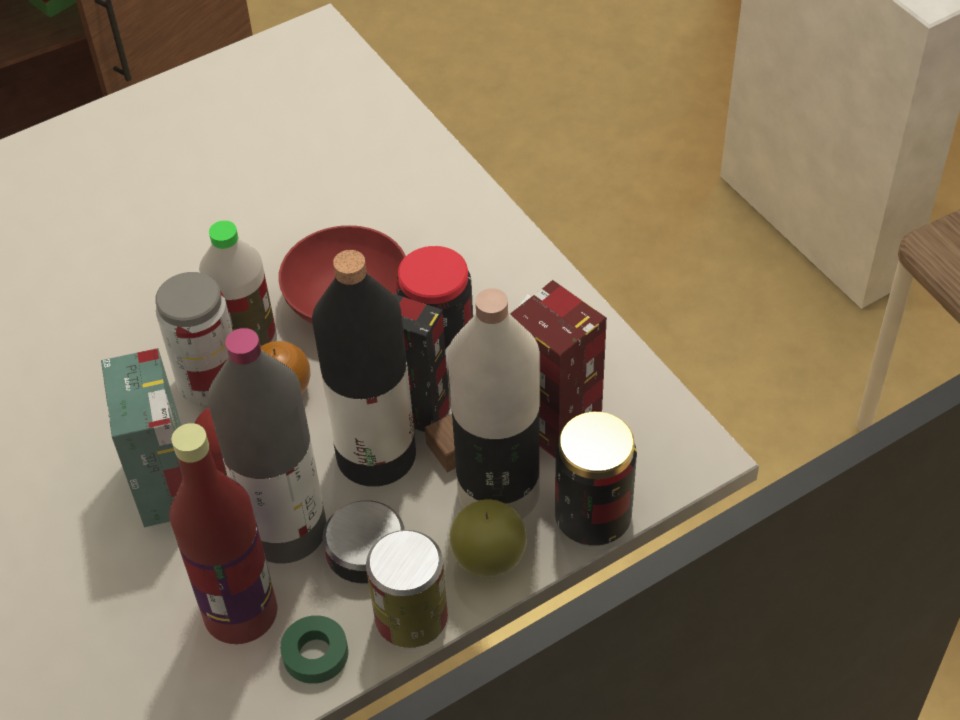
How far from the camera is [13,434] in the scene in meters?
1.754

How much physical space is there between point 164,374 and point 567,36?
2.032 meters

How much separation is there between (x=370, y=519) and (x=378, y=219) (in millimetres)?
467

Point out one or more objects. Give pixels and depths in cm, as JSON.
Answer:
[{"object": "box", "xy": [565, 357], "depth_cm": 157.8}]

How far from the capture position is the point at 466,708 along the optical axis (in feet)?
3.320

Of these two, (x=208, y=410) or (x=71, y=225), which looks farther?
(x=71, y=225)

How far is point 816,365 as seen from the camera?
2847 millimetres

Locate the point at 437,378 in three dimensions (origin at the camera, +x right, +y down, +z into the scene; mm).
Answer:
(-45, 20, 1681)

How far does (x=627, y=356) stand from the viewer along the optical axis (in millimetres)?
1798

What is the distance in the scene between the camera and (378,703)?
245.1 centimetres

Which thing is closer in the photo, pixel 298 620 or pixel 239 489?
pixel 239 489

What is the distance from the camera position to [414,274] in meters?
1.744

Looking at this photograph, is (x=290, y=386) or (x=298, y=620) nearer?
(x=290, y=386)

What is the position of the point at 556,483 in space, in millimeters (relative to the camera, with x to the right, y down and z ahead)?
(78, 126, 1600)

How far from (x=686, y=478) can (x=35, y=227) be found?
2.858ft

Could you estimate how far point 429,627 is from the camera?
1547mm

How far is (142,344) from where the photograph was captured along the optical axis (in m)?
1.831

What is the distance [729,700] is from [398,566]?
0.365m
